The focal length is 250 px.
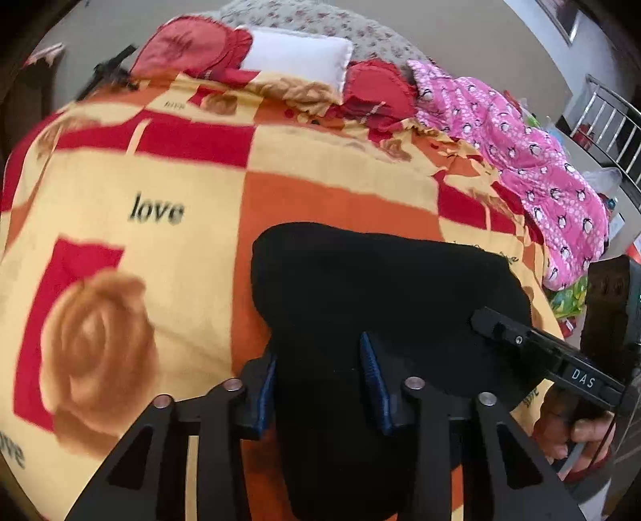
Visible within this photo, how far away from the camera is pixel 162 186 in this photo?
169mm

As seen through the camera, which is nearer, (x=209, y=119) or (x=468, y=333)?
(x=468, y=333)

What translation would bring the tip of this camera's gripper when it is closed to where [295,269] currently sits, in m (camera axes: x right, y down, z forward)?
(-0.016, -0.037, 0.005)

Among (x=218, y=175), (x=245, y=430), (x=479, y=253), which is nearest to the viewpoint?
(x=245, y=430)

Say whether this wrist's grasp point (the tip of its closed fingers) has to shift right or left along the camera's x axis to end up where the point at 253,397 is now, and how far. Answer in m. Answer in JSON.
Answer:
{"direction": "left", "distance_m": 0.024}

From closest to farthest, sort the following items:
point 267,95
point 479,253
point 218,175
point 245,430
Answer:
point 245,430 → point 479,253 → point 218,175 → point 267,95

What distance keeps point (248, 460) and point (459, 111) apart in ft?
3.908

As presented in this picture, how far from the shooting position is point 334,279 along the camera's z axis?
131 mm

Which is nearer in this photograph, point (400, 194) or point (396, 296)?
point (396, 296)

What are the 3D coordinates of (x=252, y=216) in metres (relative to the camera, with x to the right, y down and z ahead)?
(-0.059, -0.047, 0.192)

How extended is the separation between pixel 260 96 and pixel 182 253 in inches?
22.54

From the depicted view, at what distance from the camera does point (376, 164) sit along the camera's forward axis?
0.837 feet

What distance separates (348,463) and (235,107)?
0.698 m

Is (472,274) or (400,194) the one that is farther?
(400,194)

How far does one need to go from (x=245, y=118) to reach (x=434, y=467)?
2.205 feet

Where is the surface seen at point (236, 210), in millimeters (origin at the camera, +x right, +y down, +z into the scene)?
(-72, -52, 189)

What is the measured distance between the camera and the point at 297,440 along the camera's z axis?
0.092 m

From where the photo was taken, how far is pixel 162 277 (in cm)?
14.3

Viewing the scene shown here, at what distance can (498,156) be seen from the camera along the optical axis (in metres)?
0.771

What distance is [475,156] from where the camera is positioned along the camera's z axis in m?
0.766

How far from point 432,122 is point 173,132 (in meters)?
0.927

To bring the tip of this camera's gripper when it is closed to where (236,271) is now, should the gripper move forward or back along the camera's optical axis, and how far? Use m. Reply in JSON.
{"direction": "forward", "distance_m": 0.039}

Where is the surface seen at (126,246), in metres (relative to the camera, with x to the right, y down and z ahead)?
(-0.150, -0.021, 0.141)

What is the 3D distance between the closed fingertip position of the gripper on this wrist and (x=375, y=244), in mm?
62

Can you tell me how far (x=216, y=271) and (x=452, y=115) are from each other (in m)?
1.064

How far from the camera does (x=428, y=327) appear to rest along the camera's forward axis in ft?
0.422

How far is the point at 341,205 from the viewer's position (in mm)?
227
